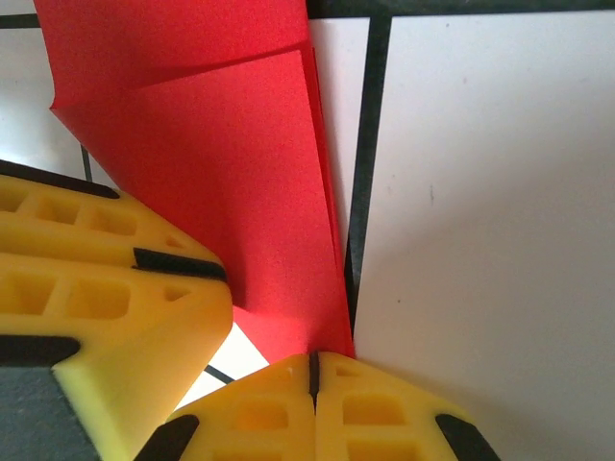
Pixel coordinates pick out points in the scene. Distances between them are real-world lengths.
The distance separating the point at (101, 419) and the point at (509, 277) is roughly 7.3 centimetres.
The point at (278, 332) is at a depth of 9.5 centimetres.
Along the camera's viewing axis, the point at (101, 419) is 6.4 centimetres out.
